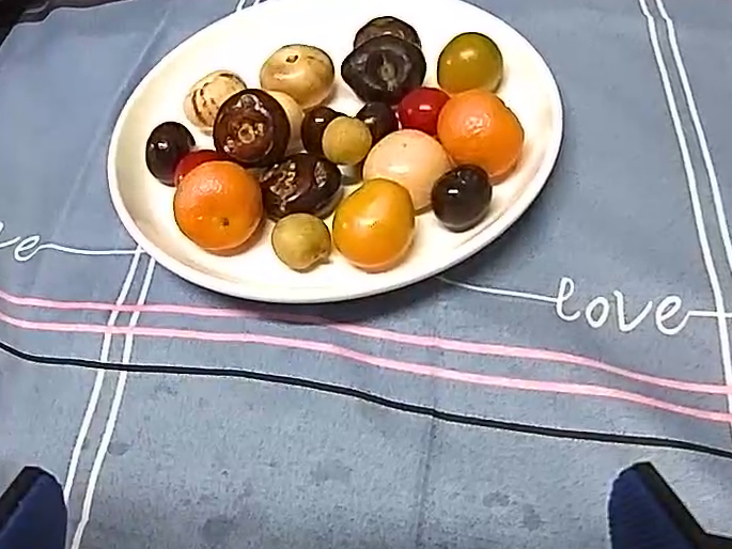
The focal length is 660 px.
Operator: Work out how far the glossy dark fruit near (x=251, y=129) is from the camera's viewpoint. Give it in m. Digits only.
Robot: 0.333
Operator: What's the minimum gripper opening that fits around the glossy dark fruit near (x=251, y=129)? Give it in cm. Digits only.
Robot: 4.1
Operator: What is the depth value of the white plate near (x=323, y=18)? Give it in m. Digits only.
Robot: 0.424
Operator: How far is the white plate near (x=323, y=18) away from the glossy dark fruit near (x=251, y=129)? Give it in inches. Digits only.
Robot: 5.5
